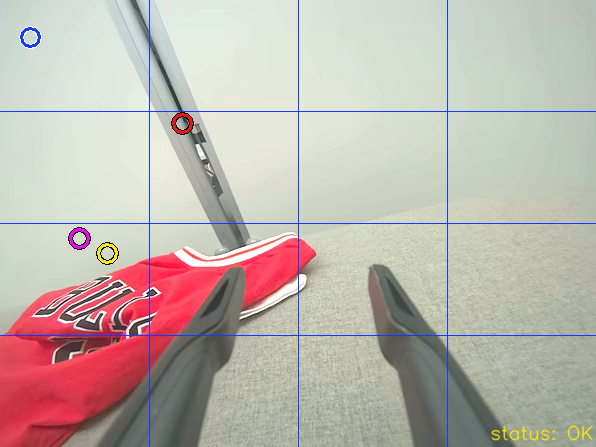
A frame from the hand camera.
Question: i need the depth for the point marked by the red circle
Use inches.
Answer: 23.3

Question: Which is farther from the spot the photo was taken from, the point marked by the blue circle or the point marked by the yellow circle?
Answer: point marked by the yellow circle

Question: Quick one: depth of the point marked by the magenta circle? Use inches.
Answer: 27.5

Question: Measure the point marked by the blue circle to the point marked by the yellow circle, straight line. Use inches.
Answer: 16.8

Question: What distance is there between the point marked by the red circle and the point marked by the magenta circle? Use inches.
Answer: 14.7

